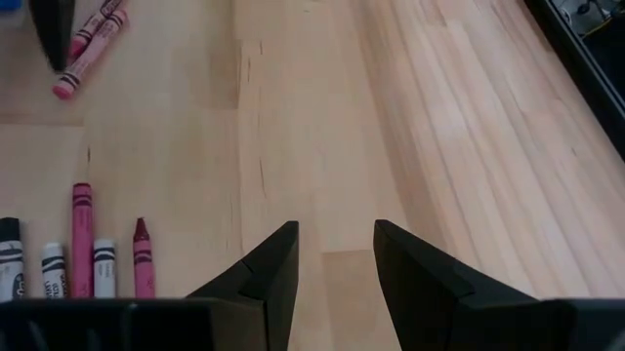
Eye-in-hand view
1. After giving the photo a quarter turn to the right, is the gripper below or above the silvery-grey crayon at 53,258?
below
2. If a waterline drawn on the image rose steadily from its bottom edge, which of the pink crayon at 68,84 or the silvery-grey crayon at 53,258 would it reach last?
the pink crayon
